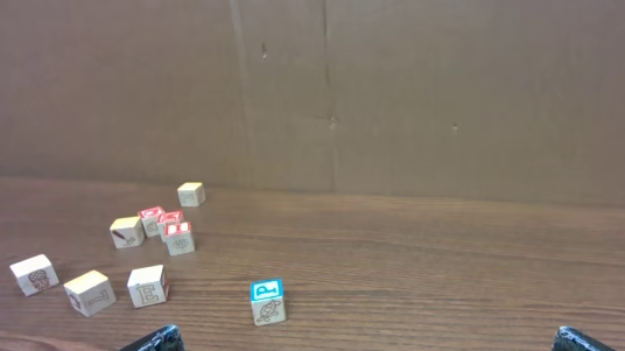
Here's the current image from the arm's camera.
If the hand sits mid-frame, which side of it, left or right, has more room to spare because of the pale cream wooden cube at pixel (35, 274)?
Right.

If the image were mirrored left-to-right, which side would the blue-lettered cream block at pixel (266, 290) be on relative to the pale cream wooden cube at pixel (35, 274), right or left?
Left.

